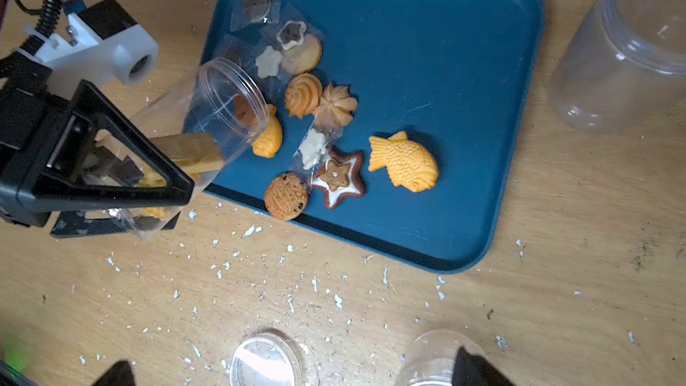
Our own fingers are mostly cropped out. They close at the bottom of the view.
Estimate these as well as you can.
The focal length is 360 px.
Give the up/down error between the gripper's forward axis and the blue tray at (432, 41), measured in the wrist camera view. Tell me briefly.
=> Go 45 millimeters up.
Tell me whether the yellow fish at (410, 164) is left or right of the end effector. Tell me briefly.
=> Right, that's it.
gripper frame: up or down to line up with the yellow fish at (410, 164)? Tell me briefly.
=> Shift down.
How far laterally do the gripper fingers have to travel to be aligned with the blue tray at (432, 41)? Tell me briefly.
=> It comes to 116 millimeters to the right.
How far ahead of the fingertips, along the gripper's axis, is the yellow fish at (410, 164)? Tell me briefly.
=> 191 millimeters more.
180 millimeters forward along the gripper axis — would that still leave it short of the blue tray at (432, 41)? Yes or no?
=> yes
